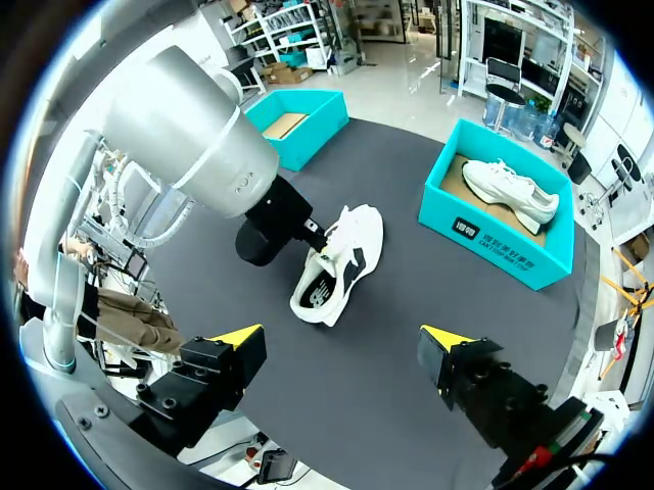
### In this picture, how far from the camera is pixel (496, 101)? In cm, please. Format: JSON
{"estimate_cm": 125.3}

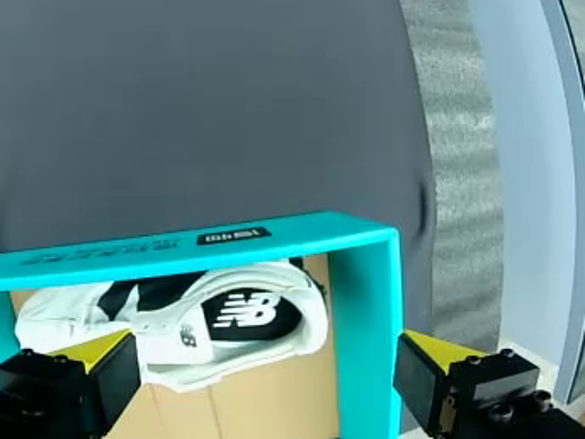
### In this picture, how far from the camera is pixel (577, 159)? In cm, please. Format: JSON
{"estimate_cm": 54.3}

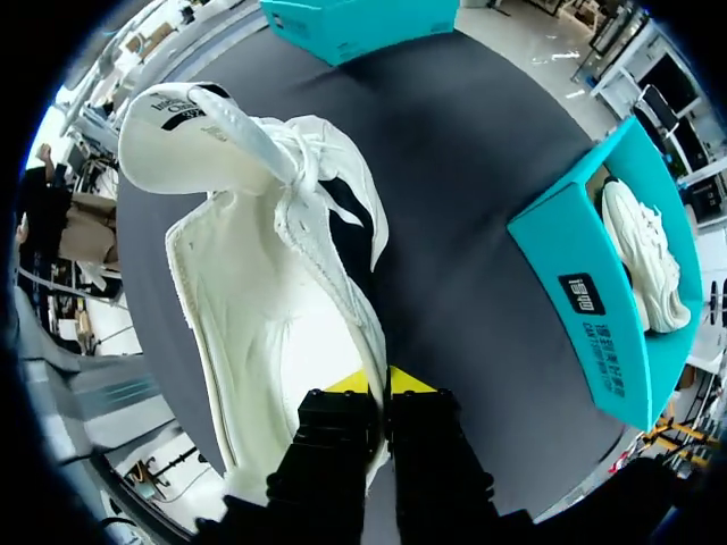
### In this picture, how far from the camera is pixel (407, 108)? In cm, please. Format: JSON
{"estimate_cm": 28.4}

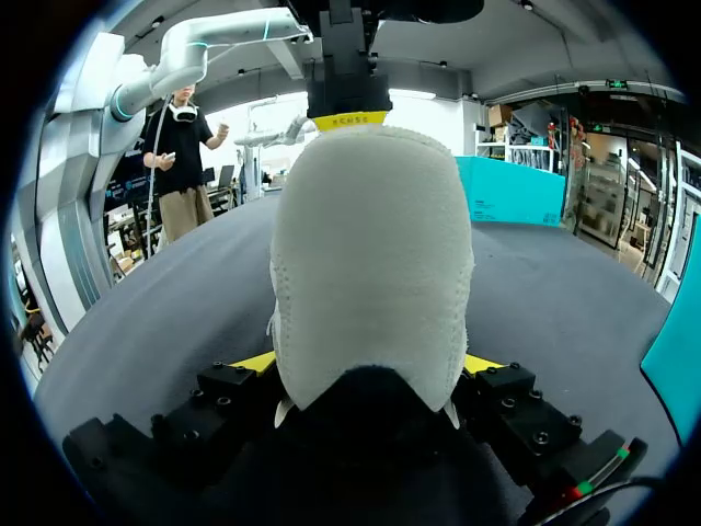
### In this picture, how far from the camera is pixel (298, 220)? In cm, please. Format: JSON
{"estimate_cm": 6.2}

